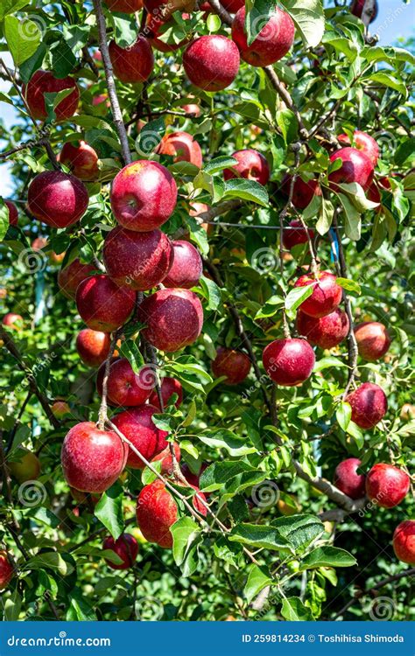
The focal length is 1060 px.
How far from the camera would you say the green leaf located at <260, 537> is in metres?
1.17m

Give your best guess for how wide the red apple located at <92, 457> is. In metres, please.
0.08m

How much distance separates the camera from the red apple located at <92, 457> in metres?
1.25m

